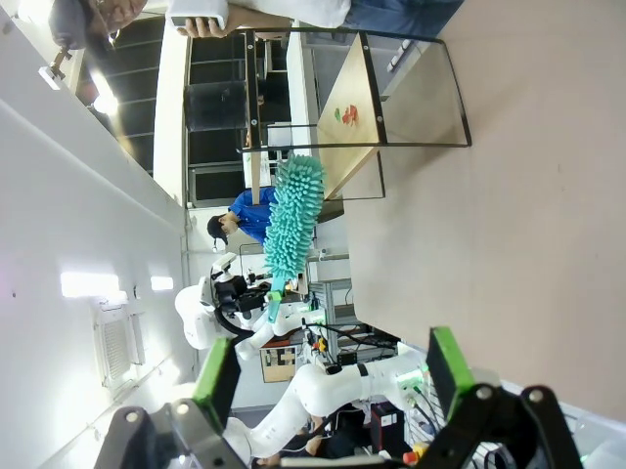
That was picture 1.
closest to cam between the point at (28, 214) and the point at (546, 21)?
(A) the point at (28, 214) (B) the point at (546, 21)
(B) the point at (546, 21)

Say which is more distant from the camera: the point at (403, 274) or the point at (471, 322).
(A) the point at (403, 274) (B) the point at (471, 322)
(A) the point at (403, 274)

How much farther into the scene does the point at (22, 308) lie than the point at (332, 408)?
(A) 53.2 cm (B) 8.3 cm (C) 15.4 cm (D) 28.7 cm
(A) 53.2 cm

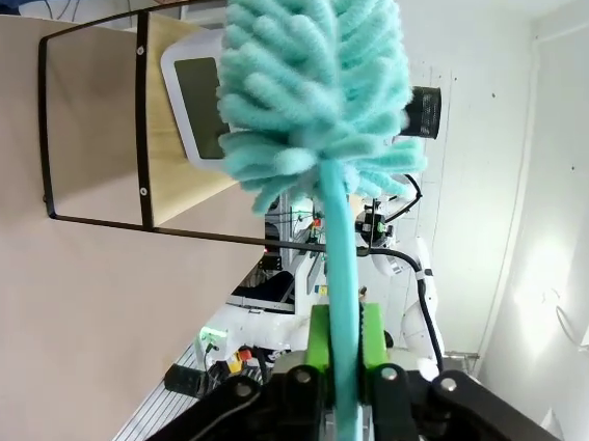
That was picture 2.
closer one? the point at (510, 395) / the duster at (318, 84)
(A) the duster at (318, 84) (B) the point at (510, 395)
(A) the duster at (318, 84)

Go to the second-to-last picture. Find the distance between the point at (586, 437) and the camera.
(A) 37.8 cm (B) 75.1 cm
(A) 37.8 cm

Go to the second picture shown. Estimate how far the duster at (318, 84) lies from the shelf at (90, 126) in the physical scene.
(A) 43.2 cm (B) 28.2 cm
(A) 43.2 cm

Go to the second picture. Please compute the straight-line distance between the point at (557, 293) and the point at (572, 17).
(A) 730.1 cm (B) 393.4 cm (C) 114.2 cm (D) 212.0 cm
(D) 212.0 cm

